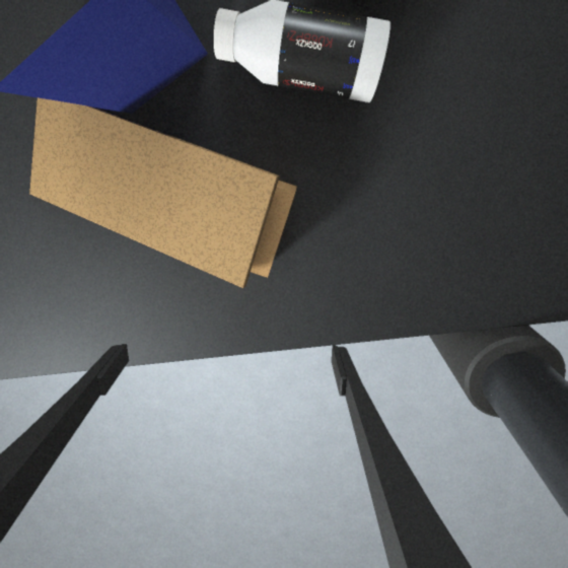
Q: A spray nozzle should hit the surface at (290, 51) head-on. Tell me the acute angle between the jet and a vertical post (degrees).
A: 16°
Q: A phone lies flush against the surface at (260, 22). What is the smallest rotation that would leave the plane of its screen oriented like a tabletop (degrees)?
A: 32°
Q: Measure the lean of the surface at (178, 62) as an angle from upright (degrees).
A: 0°
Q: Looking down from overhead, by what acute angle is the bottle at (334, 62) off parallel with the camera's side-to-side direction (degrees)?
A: 10°
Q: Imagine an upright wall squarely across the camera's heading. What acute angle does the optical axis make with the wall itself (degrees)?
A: 20°
